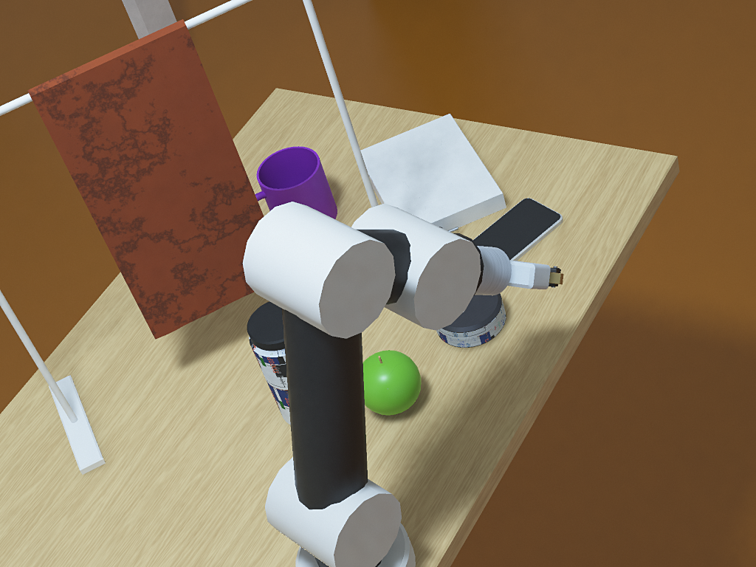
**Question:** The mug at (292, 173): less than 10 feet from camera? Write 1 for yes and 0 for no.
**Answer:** 1

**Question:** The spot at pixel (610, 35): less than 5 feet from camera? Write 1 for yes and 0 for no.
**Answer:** 0

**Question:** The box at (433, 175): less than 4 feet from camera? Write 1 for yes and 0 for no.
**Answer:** 0

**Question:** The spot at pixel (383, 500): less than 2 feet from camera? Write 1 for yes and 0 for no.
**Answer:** 0

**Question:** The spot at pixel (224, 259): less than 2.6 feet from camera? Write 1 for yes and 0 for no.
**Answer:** 0

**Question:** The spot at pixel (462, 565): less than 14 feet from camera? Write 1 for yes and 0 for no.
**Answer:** 1

